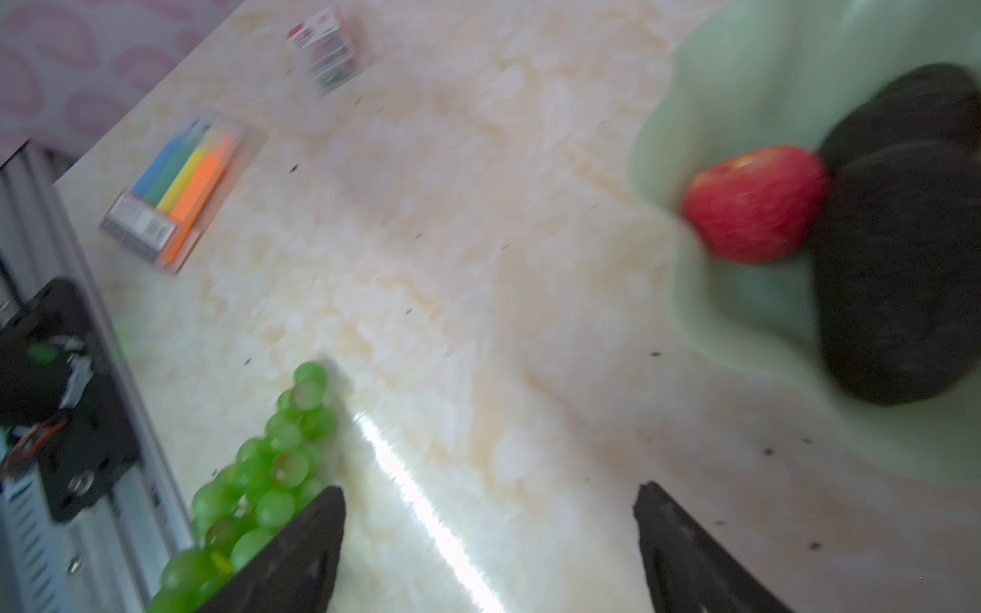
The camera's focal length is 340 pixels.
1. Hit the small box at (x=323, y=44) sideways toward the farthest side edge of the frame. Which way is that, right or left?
Right
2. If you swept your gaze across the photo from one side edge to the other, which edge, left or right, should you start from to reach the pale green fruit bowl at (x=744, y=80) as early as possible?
Right
